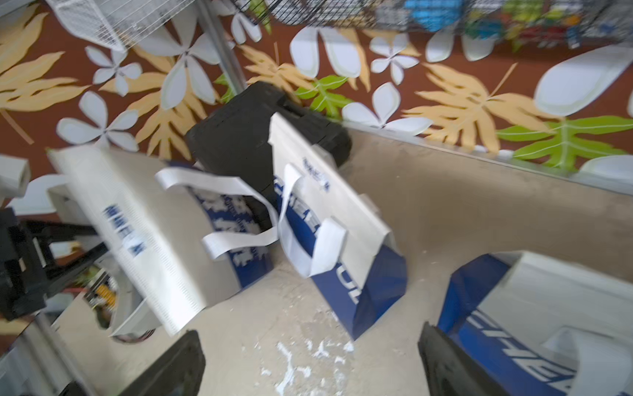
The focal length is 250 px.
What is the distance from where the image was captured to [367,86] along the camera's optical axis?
58.6cm

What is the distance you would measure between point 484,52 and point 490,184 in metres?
0.221

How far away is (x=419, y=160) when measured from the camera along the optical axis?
55.4cm

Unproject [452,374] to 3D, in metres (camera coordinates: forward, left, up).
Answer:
(0.074, -0.041, -0.049)

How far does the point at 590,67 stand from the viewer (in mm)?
375

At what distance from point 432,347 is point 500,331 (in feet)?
0.640

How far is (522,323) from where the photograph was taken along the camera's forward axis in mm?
199

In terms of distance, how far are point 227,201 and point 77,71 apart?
407mm

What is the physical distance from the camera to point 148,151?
630mm

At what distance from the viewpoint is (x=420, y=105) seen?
0.553m

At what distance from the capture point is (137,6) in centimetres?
39.6

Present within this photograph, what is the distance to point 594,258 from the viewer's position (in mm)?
391

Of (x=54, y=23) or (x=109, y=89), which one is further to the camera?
(x=109, y=89)

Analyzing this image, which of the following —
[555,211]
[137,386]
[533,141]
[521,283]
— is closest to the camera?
[137,386]

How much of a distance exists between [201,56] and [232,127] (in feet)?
0.768

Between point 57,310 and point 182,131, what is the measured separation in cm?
48.2

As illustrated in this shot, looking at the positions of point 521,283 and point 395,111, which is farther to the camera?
point 395,111

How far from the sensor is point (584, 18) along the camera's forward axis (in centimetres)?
25.0

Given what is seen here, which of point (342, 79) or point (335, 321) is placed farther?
point (342, 79)

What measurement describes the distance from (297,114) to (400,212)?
0.335m

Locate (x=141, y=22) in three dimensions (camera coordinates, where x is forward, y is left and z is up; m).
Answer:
(0.405, 0.290, 0.270)

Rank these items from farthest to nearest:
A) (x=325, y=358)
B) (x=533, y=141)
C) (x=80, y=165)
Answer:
1. (x=533, y=141)
2. (x=325, y=358)
3. (x=80, y=165)

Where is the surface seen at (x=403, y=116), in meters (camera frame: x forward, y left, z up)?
(0.596, -0.205, 0.179)
